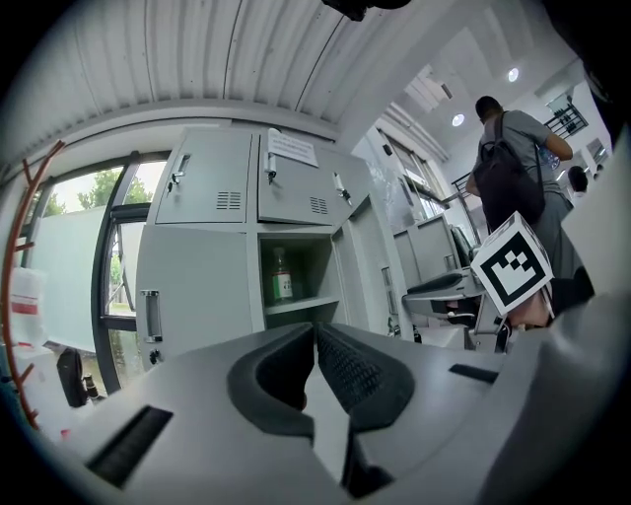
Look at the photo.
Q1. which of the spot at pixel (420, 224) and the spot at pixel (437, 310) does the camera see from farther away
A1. The spot at pixel (420, 224).

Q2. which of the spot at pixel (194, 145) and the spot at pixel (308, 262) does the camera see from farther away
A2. The spot at pixel (308, 262).

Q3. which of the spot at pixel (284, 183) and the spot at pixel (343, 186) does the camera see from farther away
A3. The spot at pixel (343, 186).

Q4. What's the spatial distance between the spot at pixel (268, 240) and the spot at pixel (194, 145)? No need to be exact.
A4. Approx. 46 cm.

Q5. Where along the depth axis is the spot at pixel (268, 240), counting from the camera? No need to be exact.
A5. Approx. 48 cm.

